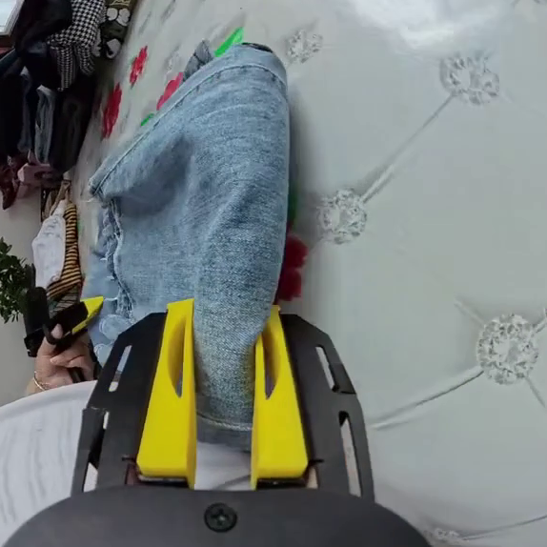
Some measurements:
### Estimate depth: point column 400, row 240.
Approximately 0.131 m.

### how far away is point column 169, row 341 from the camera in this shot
Approximately 0.087 m.

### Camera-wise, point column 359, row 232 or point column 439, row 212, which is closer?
Point column 439, row 212.

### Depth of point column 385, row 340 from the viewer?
Approximately 0.135 m.

